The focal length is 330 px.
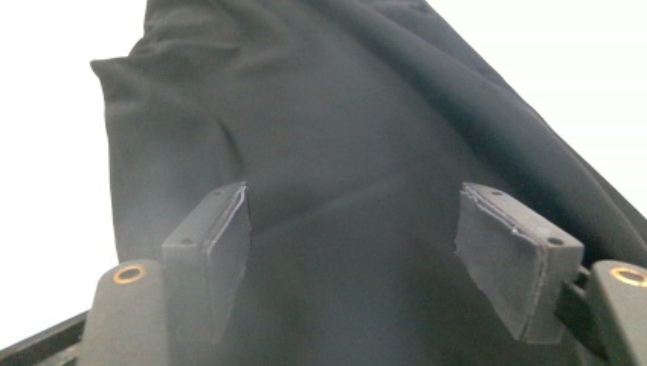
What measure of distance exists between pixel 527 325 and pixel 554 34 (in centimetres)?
19.4

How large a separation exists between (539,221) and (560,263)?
0.01 m

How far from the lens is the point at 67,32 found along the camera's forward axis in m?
0.25

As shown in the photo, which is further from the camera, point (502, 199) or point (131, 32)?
point (131, 32)

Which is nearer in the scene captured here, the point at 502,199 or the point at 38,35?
the point at 502,199

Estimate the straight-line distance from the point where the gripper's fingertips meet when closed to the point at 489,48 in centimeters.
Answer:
14.6

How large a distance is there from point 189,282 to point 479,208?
7.1 cm

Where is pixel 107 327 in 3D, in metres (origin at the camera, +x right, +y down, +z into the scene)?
(-0.034, 0.023, 0.051)

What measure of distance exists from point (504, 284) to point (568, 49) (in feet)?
0.58

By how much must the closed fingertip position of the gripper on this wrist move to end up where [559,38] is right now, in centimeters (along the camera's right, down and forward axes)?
(12.8, -9.0, 7.8)

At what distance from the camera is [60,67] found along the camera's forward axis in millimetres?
231

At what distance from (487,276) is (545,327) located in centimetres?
1.6

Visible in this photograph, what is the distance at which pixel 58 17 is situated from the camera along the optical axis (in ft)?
0.86

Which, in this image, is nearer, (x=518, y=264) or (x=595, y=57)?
(x=518, y=264)

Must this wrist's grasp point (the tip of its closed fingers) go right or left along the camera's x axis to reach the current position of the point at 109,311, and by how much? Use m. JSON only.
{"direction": "left", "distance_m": 0.044}

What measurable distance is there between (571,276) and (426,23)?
177 mm

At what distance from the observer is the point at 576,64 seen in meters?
0.18

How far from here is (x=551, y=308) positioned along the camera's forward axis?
68 mm

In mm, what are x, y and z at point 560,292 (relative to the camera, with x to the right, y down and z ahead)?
(48, 22, 66)

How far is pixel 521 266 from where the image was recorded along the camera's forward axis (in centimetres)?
7.1

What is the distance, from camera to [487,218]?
83 mm

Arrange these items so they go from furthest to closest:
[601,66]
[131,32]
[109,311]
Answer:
1. [131,32]
2. [601,66]
3. [109,311]

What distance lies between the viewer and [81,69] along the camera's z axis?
0.23 meters

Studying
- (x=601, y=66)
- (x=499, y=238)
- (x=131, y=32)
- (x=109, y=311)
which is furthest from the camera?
(x=131, y=32)

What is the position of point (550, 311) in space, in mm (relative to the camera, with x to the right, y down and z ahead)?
(47, 27, 68)

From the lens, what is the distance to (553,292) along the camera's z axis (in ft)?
0.22

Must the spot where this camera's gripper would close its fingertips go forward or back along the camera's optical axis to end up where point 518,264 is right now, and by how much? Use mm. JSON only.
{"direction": "back", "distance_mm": 40}
